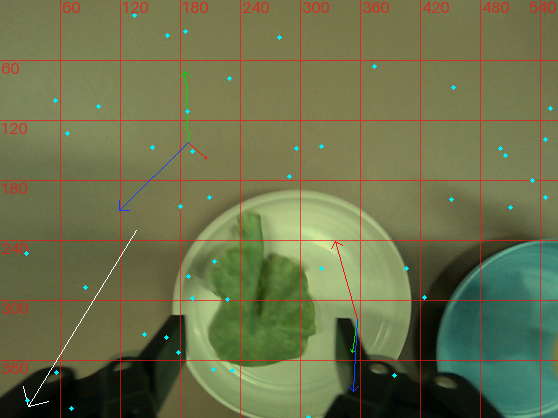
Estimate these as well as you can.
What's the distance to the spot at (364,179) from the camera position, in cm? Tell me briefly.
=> Around 29.5 cm.
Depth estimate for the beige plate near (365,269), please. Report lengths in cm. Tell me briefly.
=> Roughly 29.0 cm.
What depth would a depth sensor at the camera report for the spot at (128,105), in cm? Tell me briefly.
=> The depth is 27.6 cm.
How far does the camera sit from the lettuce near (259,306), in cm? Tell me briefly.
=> About 28.1 cm.
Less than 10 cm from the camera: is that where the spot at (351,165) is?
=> no
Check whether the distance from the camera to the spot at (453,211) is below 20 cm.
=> no
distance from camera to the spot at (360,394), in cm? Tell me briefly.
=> The camera is 9.3 cm from the spot at (360,394).
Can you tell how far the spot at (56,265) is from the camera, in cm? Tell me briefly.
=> Looks like 28.3 cm.
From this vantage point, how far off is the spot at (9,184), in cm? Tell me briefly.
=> Around 27.5 cm.
